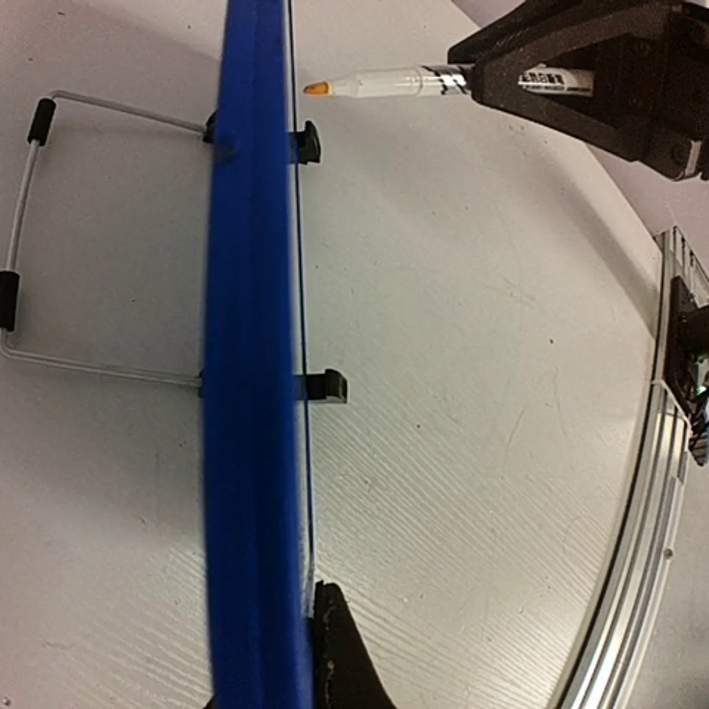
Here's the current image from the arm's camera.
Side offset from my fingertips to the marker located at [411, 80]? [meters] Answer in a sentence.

With respect to the gripper tips, the lateral displacement of the marker located at [411, 80] is 0.031 metres to the right.

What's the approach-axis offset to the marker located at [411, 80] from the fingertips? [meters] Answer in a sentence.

In the pointing direction, the distance still to close between the jaws and the marker located at [411, 80] is 0.092 metres.

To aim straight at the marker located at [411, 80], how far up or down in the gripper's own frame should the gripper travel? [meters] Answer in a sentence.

The end-effector-frame vertical offset from the gripper line to the marker located at [411, 80] comes out to 0.101 metres up.

